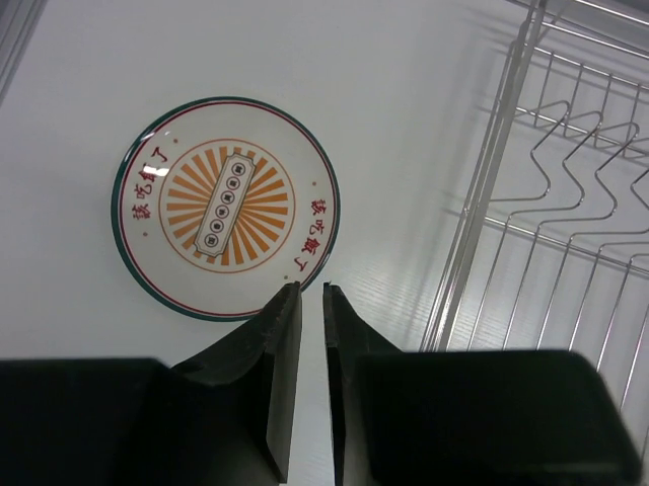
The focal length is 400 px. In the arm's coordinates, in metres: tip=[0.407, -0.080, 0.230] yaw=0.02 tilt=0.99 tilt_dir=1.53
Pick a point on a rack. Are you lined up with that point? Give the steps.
Rack: at (546, 268)
Going straight down, the gripper lands at: (299, 291)
Offset right in the picture ≈ 0.231 m
Offset up in the picture ≈ 0.018 m
Picture right, in the arm's axes = (cos(yaw), sin(yaw)) = (cos(0.02), sin(0.02)) = (1.000, 0.020)
Picture up, in the arm's axes = (-sin(yaw), cos(yaw)) = (-0.020, 1.000)
Move = offset right * picture right + offset up * picture up = 0.231 * (1.000, 0.020) + 0.018 * (-0.020, 1.000) = (0.231, 0.023) m
New position = tip + move = (0.407, -0.080) + (0.231, 0.023) = (0.638, -0.057) m
Distance to move = sqrt(0.231^2 + 0.023^2) = 0.232 m
Lined up (within 0.02 m)? 0.232 >= 0.02, so no
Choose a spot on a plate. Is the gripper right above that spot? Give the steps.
Plate: at (226, 208)
Going straight down, the gripper lands at: (299, 291)
Offset right in the picture ≈ -0.066 m
Offset up in the picture ≈ 0.076 m
Picture right, in the arm's axes = (cos(yaw), sin(yaw)) = (cos(0.02), sin(0.02)) = (1.000, 0.020)
Picture up, in the arm's axes = (-sin(yaw), cos(yaw)) = (-0.020, 1.000)
Move = offset right * picture right + offset up * picture up = -0.066 * (1.000, 0.020) + 0.076 * (-0.020, 1.000) = (-0.068, 0.075) m
New position = tip + move = (0.407, -0.080) + (-0.068, 0.075) = (0.339, -0.005) m
Distance to move = sqrt((-0.068)^2 + 0.075^2) = 0.101 m
Lined up (within 0.02 m)? 0.101 >= 0.02, so no
